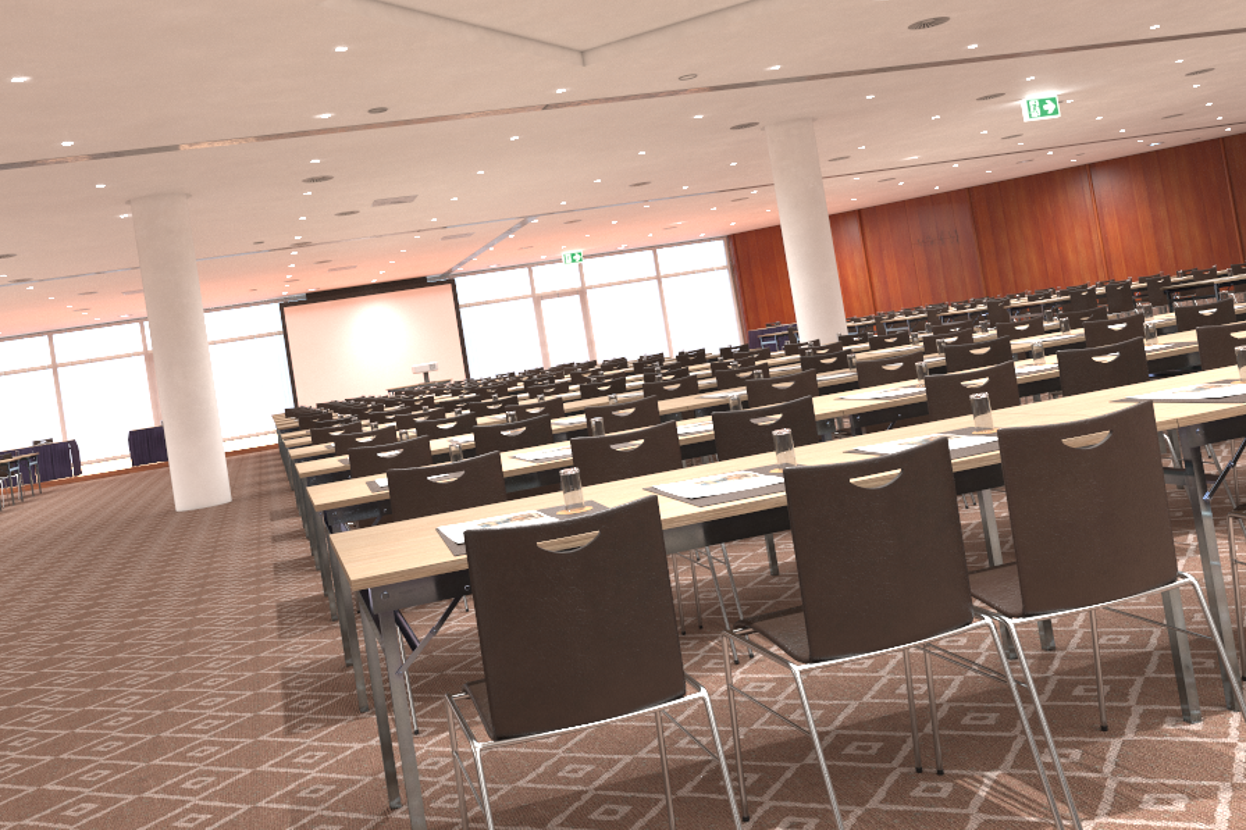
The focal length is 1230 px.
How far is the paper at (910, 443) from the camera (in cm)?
364.8
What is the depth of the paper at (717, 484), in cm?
348.8
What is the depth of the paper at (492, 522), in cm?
334.0
